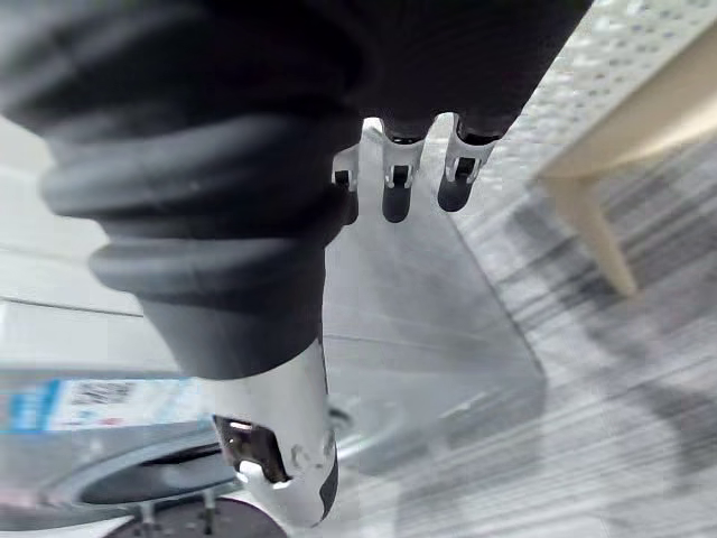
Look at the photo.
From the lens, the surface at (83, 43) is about 3.5 cm away.
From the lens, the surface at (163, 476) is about 49.5 cm away.
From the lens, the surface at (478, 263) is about 69.8 cm away.
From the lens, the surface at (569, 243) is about 58.4 cm away.
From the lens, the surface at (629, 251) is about 52.6 cm away.
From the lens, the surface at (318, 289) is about 6.6 cm away.
